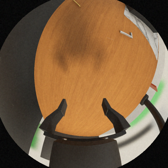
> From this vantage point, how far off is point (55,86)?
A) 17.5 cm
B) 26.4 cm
A) 17.5 cm
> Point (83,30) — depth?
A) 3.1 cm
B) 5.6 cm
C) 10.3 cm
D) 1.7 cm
C) 10.3 cm
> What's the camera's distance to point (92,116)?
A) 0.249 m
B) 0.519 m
A) 0.249 m
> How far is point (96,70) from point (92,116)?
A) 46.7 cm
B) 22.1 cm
B) 22.1 cm
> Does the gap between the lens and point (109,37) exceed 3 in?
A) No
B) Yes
B) Yes
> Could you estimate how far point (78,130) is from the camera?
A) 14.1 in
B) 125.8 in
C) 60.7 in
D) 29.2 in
A) 14.1 in
